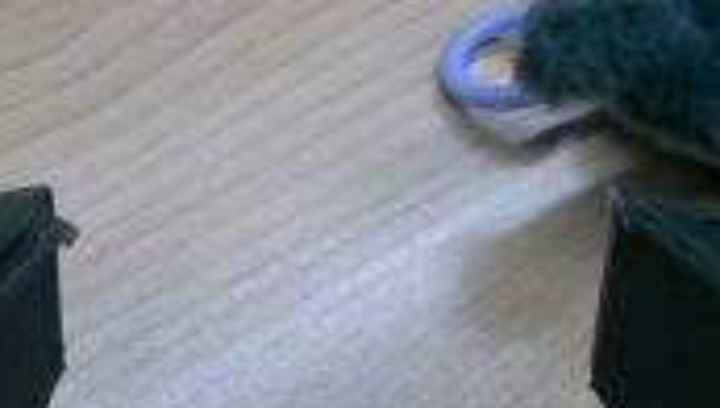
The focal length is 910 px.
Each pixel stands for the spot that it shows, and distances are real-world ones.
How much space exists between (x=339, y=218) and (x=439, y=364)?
0.091 ft

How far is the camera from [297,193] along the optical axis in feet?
0.471

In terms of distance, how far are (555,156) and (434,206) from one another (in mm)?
23

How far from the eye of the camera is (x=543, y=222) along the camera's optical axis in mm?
145

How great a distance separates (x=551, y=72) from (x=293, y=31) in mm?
60

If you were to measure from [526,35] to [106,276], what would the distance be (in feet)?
0.226

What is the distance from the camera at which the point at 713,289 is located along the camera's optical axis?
81 millimetres

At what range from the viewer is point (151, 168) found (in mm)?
144

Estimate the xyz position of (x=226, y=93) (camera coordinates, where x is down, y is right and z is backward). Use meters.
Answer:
(-0.019, -0.023, -0.155)

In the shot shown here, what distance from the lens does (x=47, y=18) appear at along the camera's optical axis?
6.38 inches

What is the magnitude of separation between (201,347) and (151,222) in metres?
0.023

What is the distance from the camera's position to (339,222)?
141 millimetres

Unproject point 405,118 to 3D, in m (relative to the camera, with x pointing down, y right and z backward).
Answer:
(-0.014, 0.007, -0.155)

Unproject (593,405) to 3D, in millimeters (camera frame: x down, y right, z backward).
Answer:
(27, 31, -127)

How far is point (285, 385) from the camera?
124 mm

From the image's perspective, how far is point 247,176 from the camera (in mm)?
145

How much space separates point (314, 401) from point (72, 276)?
4.1 cm

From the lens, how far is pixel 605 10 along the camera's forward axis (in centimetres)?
12.2
